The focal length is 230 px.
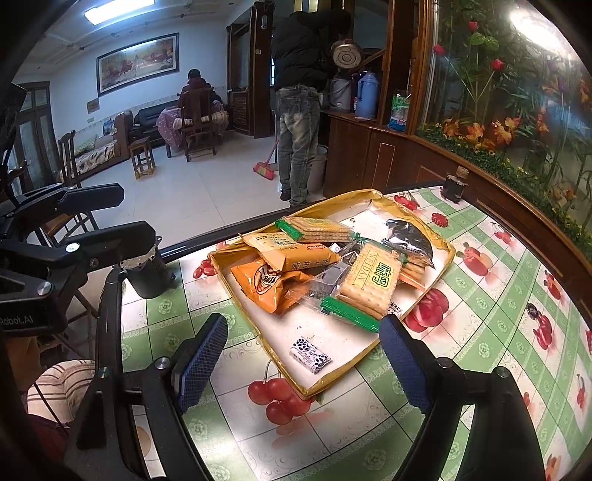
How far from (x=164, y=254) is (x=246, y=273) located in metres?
0.16

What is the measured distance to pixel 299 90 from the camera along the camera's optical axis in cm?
115.0

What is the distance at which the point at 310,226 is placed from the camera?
27.1 centimetres

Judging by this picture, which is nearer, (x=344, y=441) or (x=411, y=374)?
(x=411, y=374)

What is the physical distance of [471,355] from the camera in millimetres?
201

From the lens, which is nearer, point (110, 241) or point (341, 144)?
point (110, 241)

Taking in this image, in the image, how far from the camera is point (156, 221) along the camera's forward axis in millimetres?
1739

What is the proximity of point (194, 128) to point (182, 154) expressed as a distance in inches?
24.84

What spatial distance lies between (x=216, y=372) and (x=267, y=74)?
14.109 feet

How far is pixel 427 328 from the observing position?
9.22 inches

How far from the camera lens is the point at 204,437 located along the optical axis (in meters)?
0.14

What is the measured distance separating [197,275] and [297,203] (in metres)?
1.50

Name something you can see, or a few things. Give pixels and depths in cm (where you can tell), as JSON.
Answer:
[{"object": "small dark bottle", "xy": [453, 185], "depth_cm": 47.3}, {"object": "small white-and-black candy", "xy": [310, 356], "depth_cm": 19.4}, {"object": "person", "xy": [299, 93], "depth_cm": 115.7}, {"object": "shallow yellow tray", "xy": [449, 255], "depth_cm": 28.3}, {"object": "table", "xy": [500, 333]}, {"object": "dark cup", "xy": [151, 273], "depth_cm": 22.6}]

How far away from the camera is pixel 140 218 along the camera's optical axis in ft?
5.80

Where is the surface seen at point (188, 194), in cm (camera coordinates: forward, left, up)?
(207.5, 116.1, 60.7)

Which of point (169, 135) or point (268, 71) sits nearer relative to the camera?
point (169, 135)

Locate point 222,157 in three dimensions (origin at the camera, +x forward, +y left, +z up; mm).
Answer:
(2863, 1101, 1352)

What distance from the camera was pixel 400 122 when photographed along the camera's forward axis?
3.996 ft
